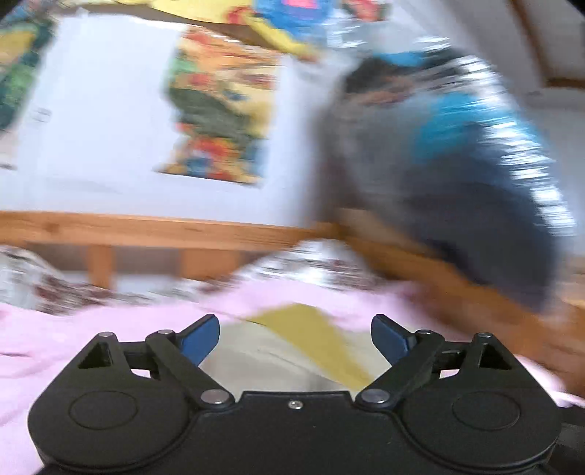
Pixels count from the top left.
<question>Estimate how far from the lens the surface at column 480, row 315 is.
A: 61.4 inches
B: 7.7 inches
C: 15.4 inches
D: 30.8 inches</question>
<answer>C</answer>
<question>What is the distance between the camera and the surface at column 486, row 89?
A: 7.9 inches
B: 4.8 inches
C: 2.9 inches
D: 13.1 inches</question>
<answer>D</answer>
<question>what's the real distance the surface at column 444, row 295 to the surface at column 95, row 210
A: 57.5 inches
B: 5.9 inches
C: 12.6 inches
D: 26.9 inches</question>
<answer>D</answer>
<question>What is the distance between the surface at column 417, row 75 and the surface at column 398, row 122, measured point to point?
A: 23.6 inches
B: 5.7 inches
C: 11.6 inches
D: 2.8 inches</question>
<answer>B</answer>
